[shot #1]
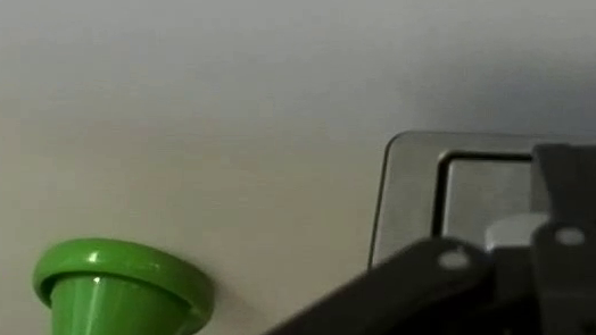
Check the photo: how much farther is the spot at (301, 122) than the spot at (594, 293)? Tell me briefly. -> About 0.142 meters further away.
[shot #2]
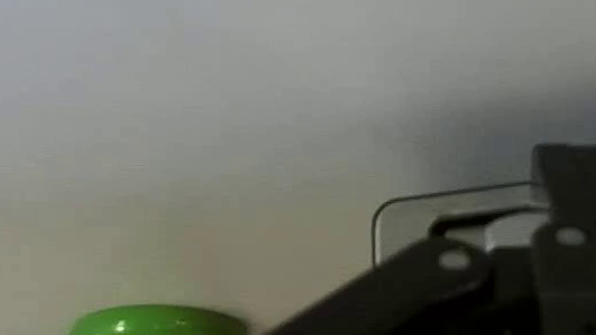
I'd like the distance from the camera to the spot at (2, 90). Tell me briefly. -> Maybe 0.200 meters.
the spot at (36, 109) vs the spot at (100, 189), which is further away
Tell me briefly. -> The spot at (100, 189) is more distant.
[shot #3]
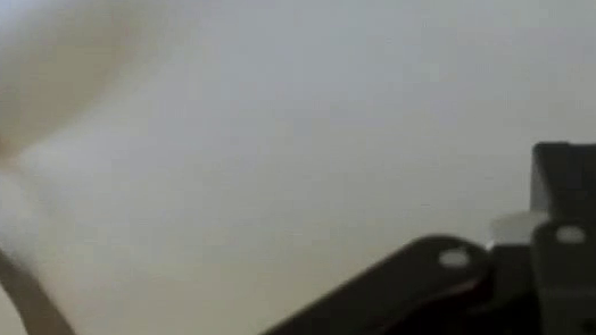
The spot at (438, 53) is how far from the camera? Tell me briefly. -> Around 0.180 meters.
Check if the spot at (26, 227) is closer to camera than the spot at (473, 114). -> No.
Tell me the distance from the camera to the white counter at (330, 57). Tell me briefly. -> I'd estimate 0.187 meters.
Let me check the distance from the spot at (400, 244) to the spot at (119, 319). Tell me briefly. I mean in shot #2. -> 0.177 meters or so.
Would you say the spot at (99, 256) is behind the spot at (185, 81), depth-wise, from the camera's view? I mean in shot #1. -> Yes.
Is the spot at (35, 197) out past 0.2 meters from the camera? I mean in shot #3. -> Yes.
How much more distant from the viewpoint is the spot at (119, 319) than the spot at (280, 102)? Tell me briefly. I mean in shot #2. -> It's 0.129 meters deeper.
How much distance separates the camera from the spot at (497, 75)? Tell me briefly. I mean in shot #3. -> Depth: 0.181 meters.
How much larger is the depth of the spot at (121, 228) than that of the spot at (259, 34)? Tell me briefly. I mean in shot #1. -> Just about 0.108 meters.
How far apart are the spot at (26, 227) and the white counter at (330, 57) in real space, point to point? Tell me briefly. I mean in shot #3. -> It comes to 0.133 meters.
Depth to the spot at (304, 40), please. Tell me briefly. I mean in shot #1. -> About 0.214 meters from the camera.
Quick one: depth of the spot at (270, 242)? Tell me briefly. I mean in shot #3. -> Maybe 0.258 meters.
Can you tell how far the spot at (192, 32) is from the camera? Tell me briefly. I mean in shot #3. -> 0.189 meters, roughly.
